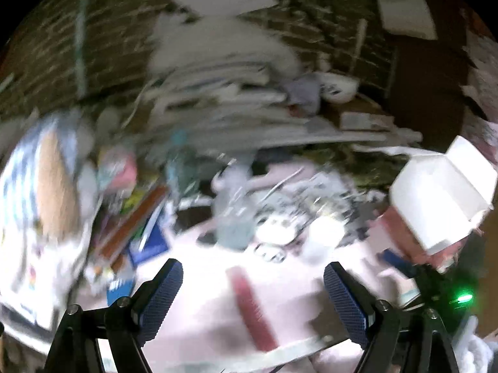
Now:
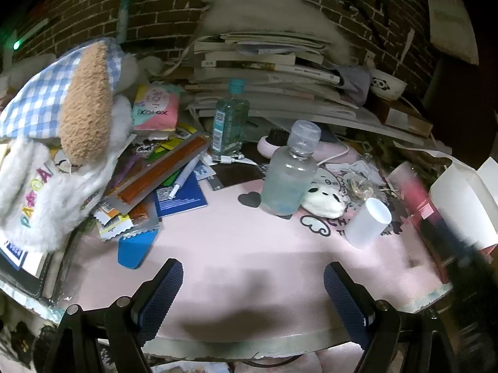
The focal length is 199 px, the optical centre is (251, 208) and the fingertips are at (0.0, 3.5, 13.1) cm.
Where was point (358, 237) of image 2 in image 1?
[314, 255]
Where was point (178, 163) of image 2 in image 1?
[142, 216]
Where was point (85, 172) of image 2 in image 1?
[68, 242]
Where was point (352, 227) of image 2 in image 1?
[305, 249]
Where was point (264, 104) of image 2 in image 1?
[212, 141]
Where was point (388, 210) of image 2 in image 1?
[344, 223]
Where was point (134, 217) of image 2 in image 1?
[115, 269]
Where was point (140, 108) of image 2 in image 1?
[103, 170]
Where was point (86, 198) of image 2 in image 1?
[74, 262]
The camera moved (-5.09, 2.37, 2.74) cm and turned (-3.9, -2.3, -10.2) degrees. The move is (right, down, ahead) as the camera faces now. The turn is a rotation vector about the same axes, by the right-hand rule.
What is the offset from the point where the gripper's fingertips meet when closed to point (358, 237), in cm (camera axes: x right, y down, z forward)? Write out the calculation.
In image 1: (314, 255)
Lens distortion: too large to triangulate
Depth by eye: about 20.8 cm
Right of the camera: about 12.6 cm
Down from the camera: about 3.4 cm
From the fingertips = (right, down, depth) - fingertips = (12.6, 3.4, 20.8) - (0.0, 3.5, 13.1) = (12.6, -0.1, 7.7) cm
Between the fingers? no
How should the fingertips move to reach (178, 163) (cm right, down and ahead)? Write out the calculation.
In image 1: (142, 216)
Lens distortion: too large to triangulate
Depth by eye: about 23.2 cm
Right of the camera: about -9.1 cm
Down from the camera: about -5.7 cm
From the fingertips = (right, down, depth) - fingertips = (-9.1, -5.7, 23.2) - (0.0, 3.5, 13.1) = (-9.1, -9.2, 10.1) cm
Between the fingers? no
